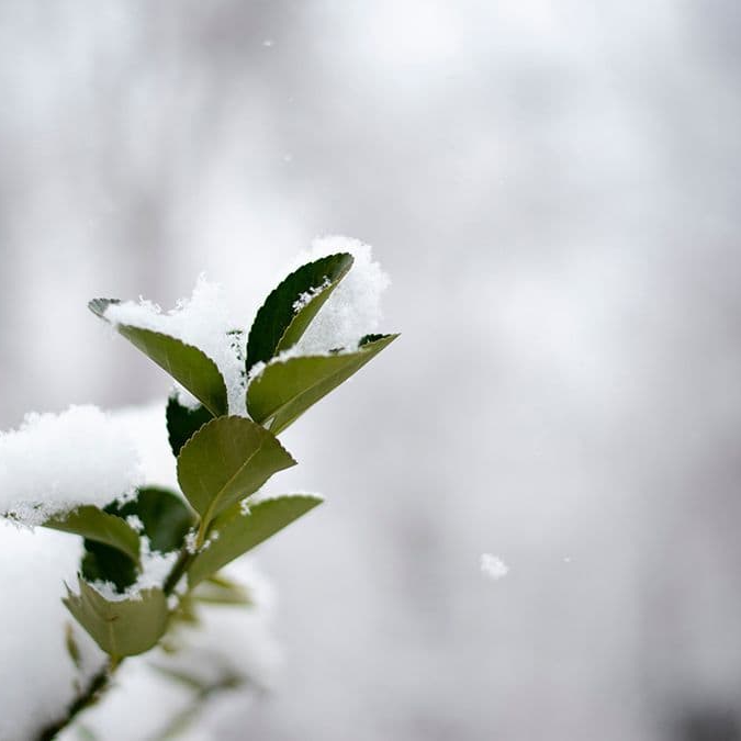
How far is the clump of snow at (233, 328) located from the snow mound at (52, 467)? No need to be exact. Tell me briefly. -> Best guess: 0.05 metres.
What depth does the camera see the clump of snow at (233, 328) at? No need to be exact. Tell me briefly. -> Depth: 0.23 metres.
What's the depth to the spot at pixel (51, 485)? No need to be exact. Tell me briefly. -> Approximately 0.23 metres.
